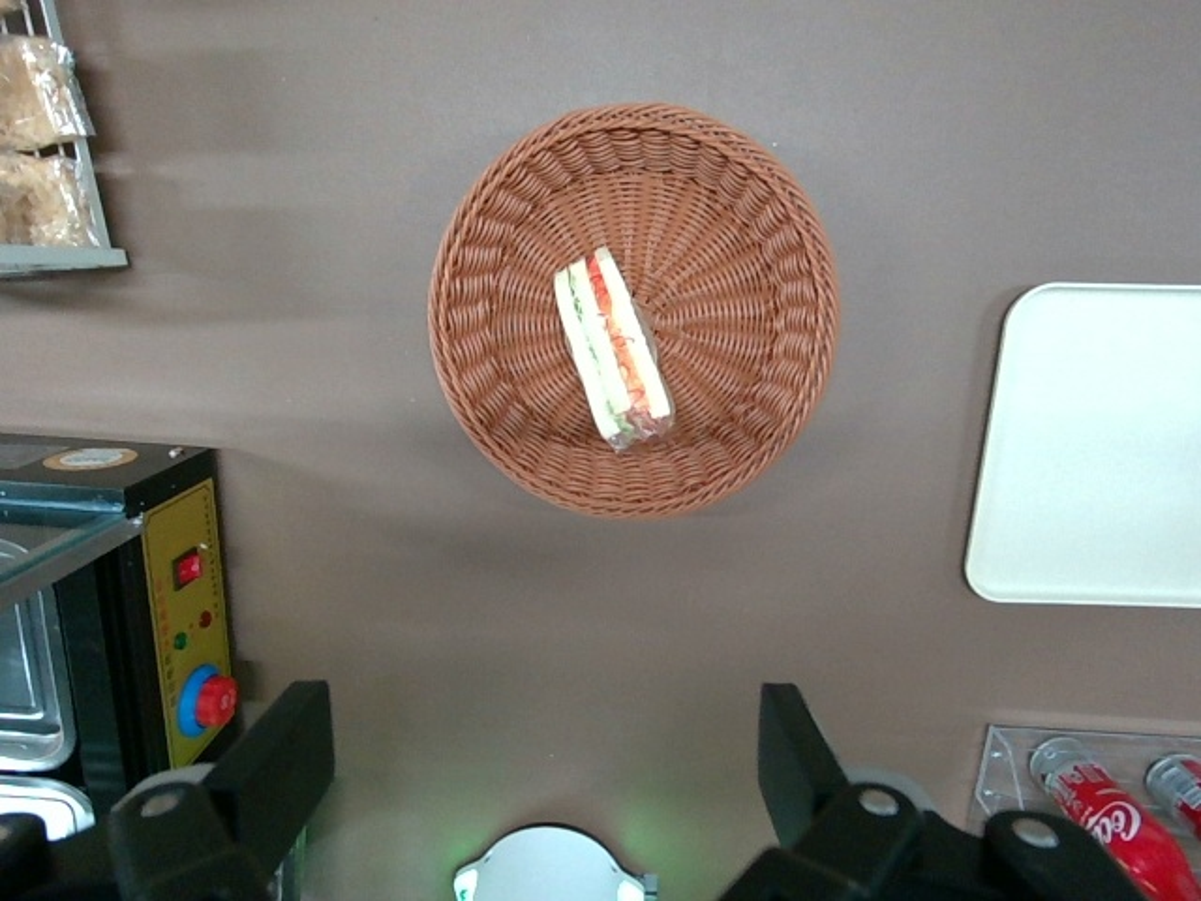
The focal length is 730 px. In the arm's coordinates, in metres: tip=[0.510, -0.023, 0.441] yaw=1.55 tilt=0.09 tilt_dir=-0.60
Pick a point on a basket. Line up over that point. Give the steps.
Basket: at (715, 235)
Spot straight below the gripper: (607, 423)
Offset right in the image ≈ 0.079 m
Offset up in the image ≈ 0.121 m
Image right, in the arm's axes = (cos(yaw), sin(yaw)) = (cos(1.55), sin(1.55)) = (0.021, 1.000)
Image up, in the arm's axes = (-sin(yaw), cos(yaw)) = (-1.000, 0.021)
Move = offset right · image right + offset up · image up = 0.079 · (0.021, 1.000) + 0.121 · (-1.000, 0.021) = (-0.119, 0.082) m
New position = tip + move = (0.510, -0.023) + (-0.119, 0.082) = (0.391, 0.059) m
Length of the move = √((-0.119)² + 0.082²) = 0.145 m
Lined up already (within 0.02 m)? 0.145 ≥ 0.02, so no
